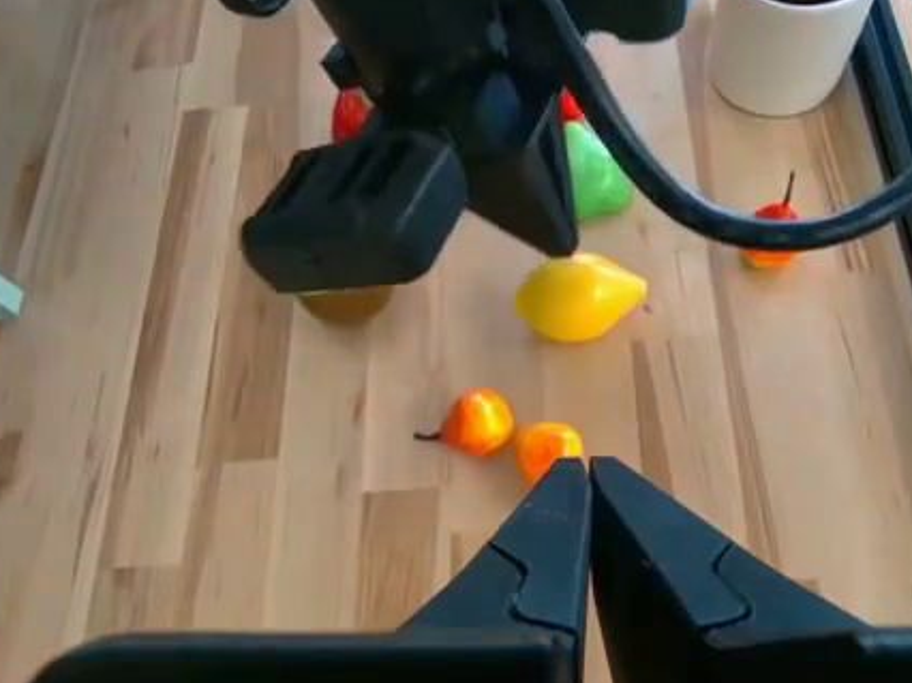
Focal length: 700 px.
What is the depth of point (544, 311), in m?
0.33
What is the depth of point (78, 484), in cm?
35.1
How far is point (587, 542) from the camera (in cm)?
7.7
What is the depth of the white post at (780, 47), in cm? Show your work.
Real size ≈ 7.1 cm
Opposite edges: (709, 47), (853, 47)
Size in pixels = 853 − 709 = 144 px
Distance from the camera = focal length × real size ÷ size in pixels = 700 × 7.1 ÷ 144 = 34.5 cm
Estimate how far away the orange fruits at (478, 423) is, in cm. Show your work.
Real size ≈ 3.2 cm
Opposite edges: (453, 447), (505, 398)
Size in pixels = √((505 − 453)² + (447 − 398)²) = 71 px
Distance from the camera = focal length × real size ÷ size in pixels = 700 × 3.2 ÷ 71 = 31.5 cm
